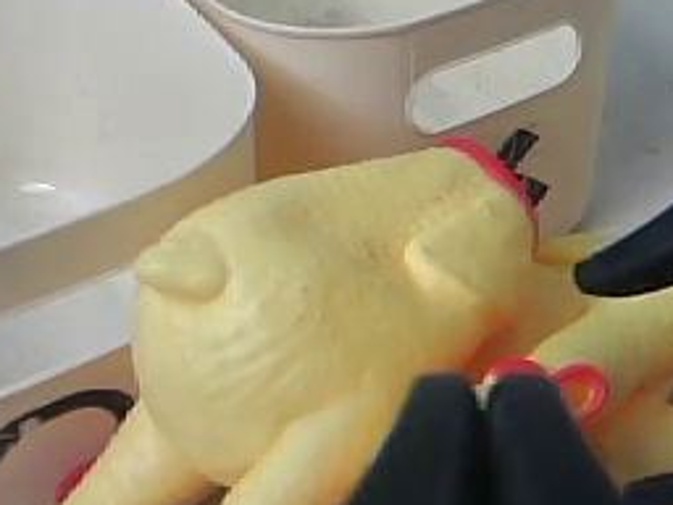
Say whether pixel <324, 340> is located less than 20 centimeters from the camera that shot this. Format: JSON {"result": false}
Camera distance of pixel <198, 188>? (Unit: cm) Format: JSON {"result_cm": 37.5}
Depth ordering question: pixel <364, 361> in front of pixel <519, 32> relative to the camera? Format: JSON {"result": true}
does pixel <584, 127> sit closer to the lens than pixel <311, 17> does
Format: JSON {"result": true}
What's the depth of pixel <621, 64> in this frame? (Unit: cm) Format: JSON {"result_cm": 67.5}
Taking depth into account, what's the distance between pixel <198, 188> and pixel <311, 17>? (Unit: cm) Format: JSON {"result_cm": 33.5}
Determine the distance from pixel <621, 64> to pixel <364, 361>. (Unit: cm) Format: JSON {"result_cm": 38.6}
